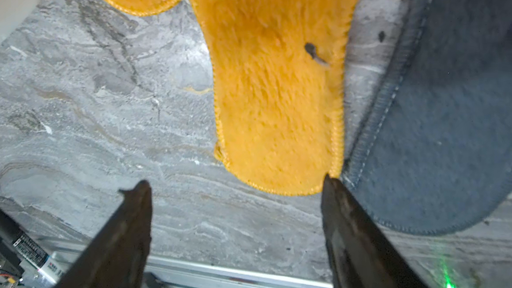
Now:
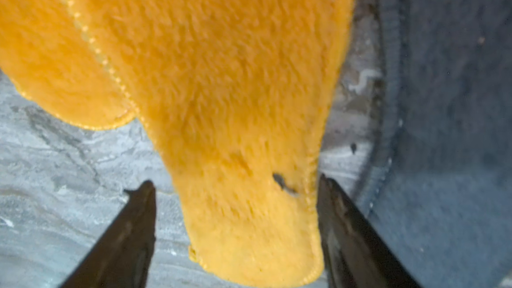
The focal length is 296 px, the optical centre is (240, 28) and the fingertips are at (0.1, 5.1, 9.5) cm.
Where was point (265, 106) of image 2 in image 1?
out of view
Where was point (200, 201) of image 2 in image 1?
[235, 73]
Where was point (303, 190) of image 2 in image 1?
[332, 61]
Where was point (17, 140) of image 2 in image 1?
[66, 36]
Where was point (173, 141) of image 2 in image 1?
[217, 5]
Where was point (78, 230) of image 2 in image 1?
[111, 136]
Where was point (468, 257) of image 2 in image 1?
[485, 152]
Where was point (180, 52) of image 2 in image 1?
out of view
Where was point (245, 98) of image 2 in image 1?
out of view
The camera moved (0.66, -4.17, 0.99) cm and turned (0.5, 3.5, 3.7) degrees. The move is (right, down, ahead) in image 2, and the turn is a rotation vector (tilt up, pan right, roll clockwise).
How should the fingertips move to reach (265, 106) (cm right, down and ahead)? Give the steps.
Match in image 1: out of view, so can't triangulate
Depth ≈ 9.2 cm
Right of the camera = (x − centre x) × depth / focal length = (265 − 240) × 9.2 / 296 = 0.8 cm
Down from the camera = (y − centre y) × depth / focal length = (106 − 28) × 9.2 / 296 = 2.4 cm
From the fingertips = (right, down, depth) − fingertips = (0.8, 2.4, 9.2) − (0.1, 5.1, 9.5) = (0.7, -2.7, -0.3) cm
Would closing now pinch that exact spot? no
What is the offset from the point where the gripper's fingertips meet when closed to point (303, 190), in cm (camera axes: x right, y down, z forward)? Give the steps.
Match in image 1: (332, 61)
Lens distortion: small
Corrected for the turn = (332, 61) rotated by (-0.5, -3.5, -3.7) degrees = (315, 58)
Disparity in y = 58 − 190 = -132 px
Pixels from centre = 58 − 28 = 30 px
Depth = (focal length × move down − pixels from centre × move ahead) / disparity = (296 × (-4.17) − 30 × 0.99) / (-132) = (-1234.32 − 29.7) / (-132) = -1264.02 / (-132) = 9.6 cm
Right of the camera ≈ 2.0 cm
Down from the camera ≈ 4.9 cm
From the fingertips = (right, down, depth) − fingertips = (2.0, 4.9, 9.6) − (0.1, 5.1, 9.5) = (1.9, -0.2, 0.1) cm
Would closing now pinch that exact spot? yes
